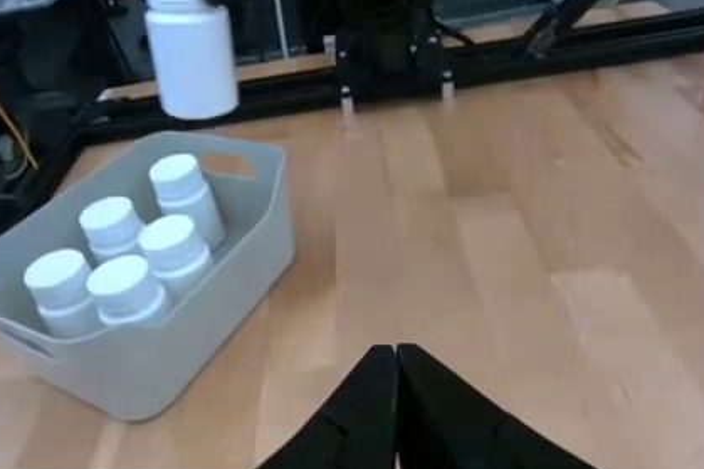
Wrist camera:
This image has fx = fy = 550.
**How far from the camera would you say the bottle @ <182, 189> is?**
0.385 m

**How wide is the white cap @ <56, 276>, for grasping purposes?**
0.034 m

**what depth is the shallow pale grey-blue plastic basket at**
0.286 m

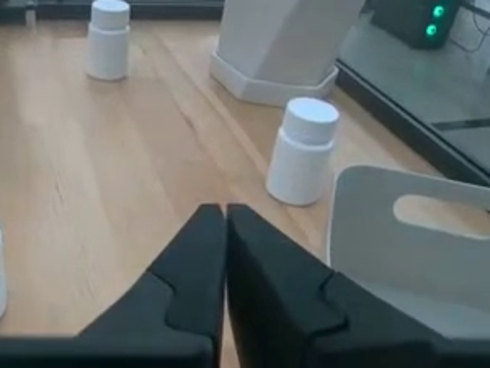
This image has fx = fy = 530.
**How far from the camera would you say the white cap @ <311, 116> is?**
0.361 m

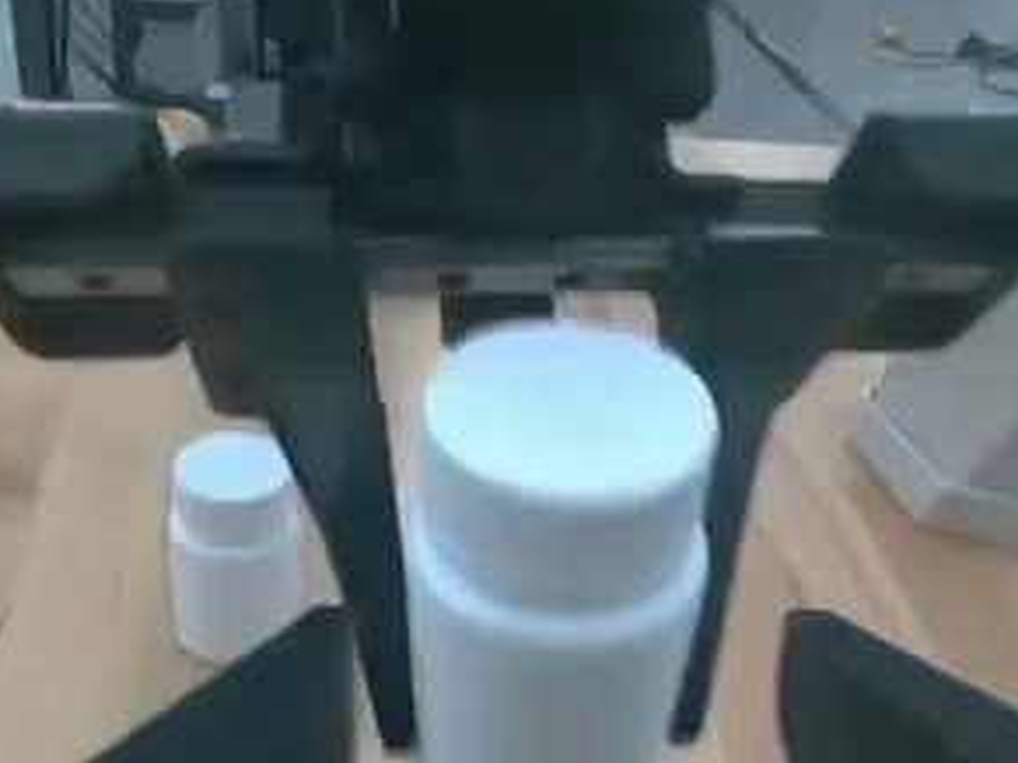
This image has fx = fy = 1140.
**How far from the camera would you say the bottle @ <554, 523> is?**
0.128 m

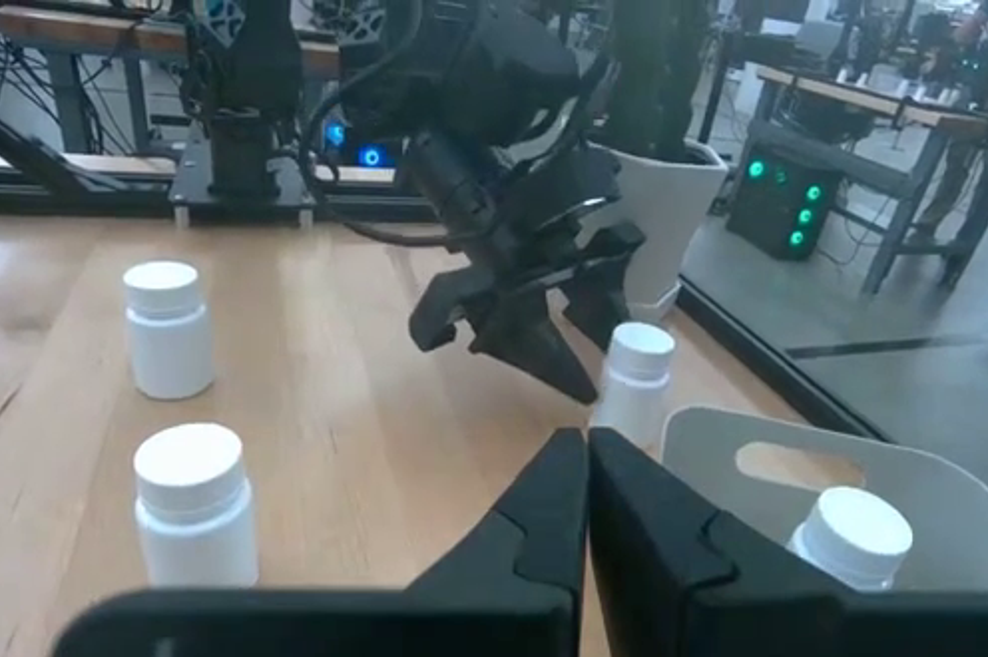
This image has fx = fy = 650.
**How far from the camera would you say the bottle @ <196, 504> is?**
0.229 m

